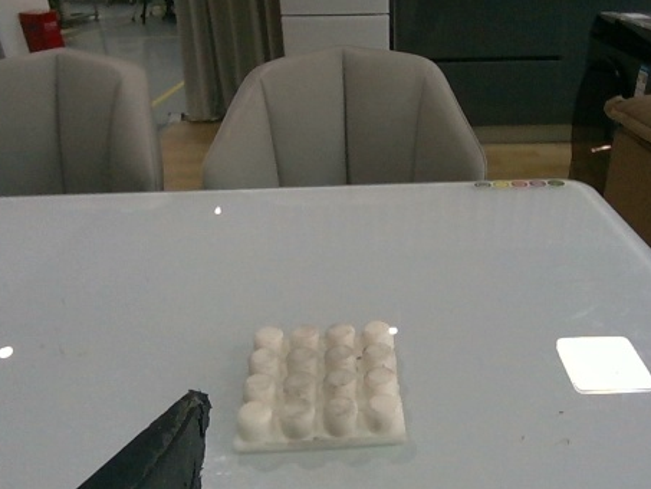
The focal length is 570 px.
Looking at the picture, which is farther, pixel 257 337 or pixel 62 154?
pixel 62 154

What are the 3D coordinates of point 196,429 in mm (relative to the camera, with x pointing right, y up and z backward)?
(-22, -31, -96)

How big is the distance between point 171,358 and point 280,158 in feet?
1.87

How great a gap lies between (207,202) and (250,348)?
0.39 m

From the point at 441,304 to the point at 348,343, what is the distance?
0.399 feet

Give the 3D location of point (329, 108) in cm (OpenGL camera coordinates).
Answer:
(0.9, 24.1, -103.4)

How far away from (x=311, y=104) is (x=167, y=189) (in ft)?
0.96

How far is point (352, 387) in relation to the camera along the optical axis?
0.49 metres

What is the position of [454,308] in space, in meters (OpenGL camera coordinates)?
(0.136, -0.067, -0.590)

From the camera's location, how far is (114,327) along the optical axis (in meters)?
0.59

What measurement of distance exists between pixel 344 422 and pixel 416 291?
0.22 metres

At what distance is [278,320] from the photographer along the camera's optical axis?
591mm

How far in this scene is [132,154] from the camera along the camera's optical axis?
3.281 ft

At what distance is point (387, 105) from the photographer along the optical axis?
101.1cm

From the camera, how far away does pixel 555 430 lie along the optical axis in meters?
0.43

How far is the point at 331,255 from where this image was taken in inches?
28.08

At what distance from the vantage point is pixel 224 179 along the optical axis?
946 millimetres

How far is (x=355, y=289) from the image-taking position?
63.7cm

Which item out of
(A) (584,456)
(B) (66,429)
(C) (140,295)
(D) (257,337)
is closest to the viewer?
(A) (584,456)

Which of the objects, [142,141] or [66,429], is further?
[142,141]

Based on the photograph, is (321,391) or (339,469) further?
(321,391)

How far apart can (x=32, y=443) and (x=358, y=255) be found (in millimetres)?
398

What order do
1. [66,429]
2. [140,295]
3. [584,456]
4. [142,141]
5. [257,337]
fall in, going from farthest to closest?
[142,141]
[140,295]
[257,337]
[66,429]
[584,456]
